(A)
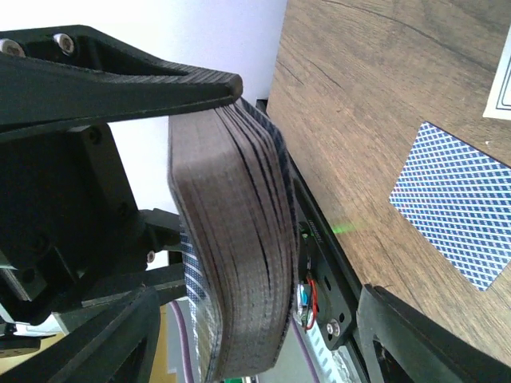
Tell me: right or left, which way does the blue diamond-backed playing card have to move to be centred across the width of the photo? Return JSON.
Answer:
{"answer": "left"}
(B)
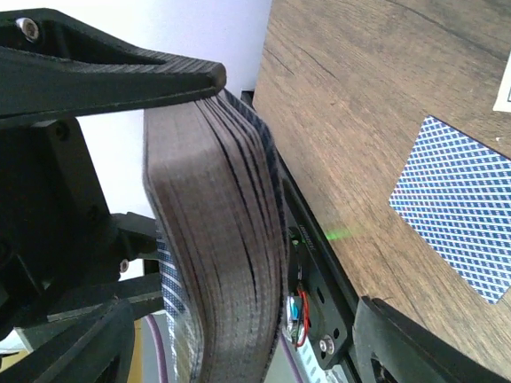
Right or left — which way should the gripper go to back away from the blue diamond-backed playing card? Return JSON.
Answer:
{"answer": "left"}
